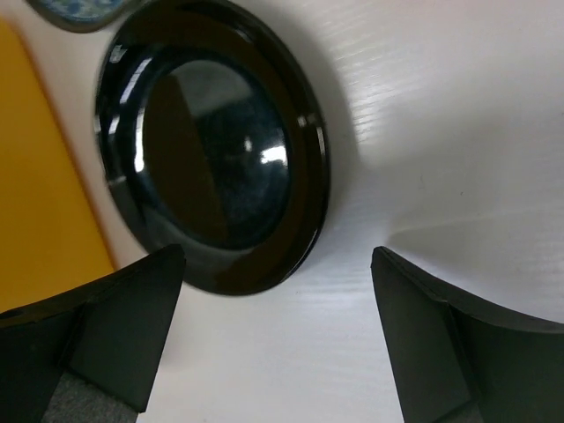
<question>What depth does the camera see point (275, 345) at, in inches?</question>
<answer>Around 8.2 in.</answer>
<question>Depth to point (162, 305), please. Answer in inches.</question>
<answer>The depth is 4.9 in.</answer>
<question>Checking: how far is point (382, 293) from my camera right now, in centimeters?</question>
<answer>Somewhere near 13.3 cm.</answer>
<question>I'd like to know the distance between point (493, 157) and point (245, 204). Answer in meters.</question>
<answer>I get 0.113 m.</answer>
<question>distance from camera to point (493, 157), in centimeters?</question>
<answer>Close to 12.4 cm.</answer>
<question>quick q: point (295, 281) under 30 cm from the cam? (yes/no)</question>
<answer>Yes.</answer>
